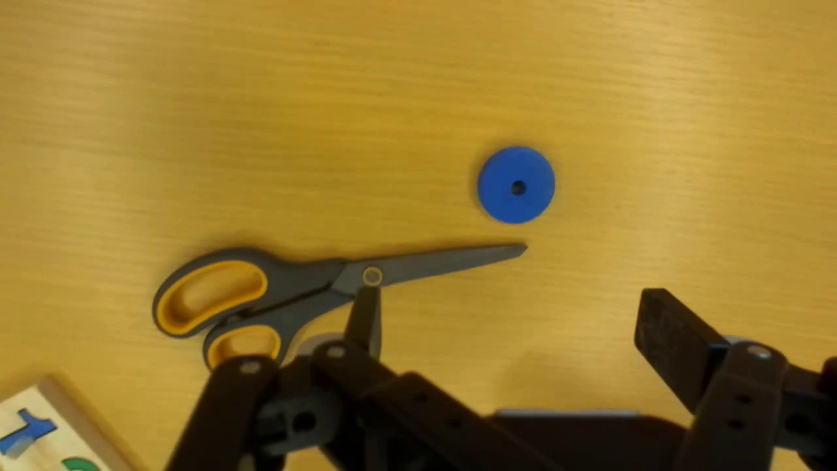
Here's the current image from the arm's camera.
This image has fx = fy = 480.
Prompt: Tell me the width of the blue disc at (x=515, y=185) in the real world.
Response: Approximately 3.8 centimetres

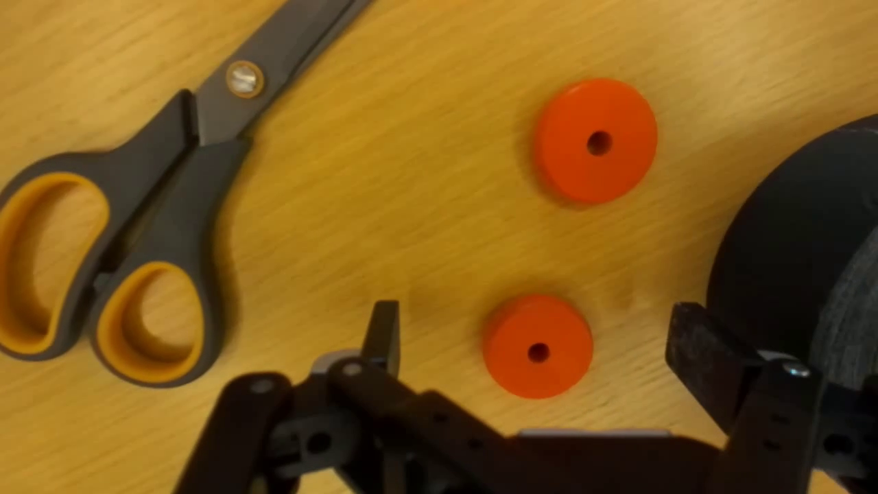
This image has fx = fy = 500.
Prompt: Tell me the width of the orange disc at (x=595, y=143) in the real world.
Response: Approximately 3.6 centimetres

